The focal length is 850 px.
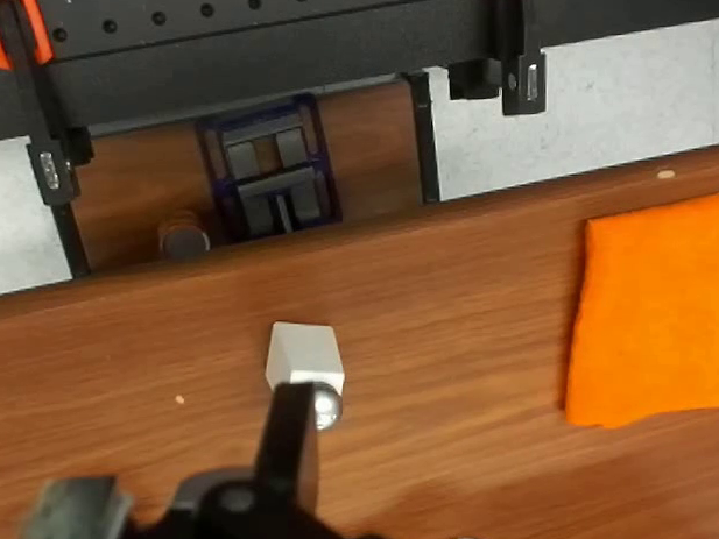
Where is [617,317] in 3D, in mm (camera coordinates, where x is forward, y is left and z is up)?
(542, -166, -31)

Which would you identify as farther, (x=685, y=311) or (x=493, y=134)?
(x=493, y=134)

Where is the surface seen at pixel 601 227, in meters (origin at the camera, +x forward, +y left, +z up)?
(0.516, -0.148, 0.025)

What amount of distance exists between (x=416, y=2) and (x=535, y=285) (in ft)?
0.60

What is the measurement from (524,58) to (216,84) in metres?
0.17

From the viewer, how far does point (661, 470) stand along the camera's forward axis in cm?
60.8

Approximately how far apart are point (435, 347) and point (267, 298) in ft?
0.36

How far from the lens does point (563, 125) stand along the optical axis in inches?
52.72

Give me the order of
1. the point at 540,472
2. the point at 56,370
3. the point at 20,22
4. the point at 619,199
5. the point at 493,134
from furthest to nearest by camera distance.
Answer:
the point at 493,134 > the point at 540,472 > the point at 619,199 > the point at 56,370 > the point at 20,22

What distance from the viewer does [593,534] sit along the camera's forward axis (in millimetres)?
616

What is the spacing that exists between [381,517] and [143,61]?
320 millimetres

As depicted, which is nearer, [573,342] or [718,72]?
[573,342]

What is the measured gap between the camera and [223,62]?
0.47 m

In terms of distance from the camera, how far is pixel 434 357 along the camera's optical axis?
1.744 ft

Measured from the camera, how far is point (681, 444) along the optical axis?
60.3cm

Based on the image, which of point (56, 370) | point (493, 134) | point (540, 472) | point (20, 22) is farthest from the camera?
point (493, 134)

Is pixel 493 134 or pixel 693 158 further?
pixel 493 134

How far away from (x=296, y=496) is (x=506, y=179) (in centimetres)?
126.3

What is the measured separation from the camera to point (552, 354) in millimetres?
550

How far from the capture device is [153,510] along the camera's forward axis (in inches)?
20.53

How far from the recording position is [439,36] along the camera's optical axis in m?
0.49

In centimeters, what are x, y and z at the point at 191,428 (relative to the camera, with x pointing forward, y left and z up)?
(50.9, 9.9, -9.5)

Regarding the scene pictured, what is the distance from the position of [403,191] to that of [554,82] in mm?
517
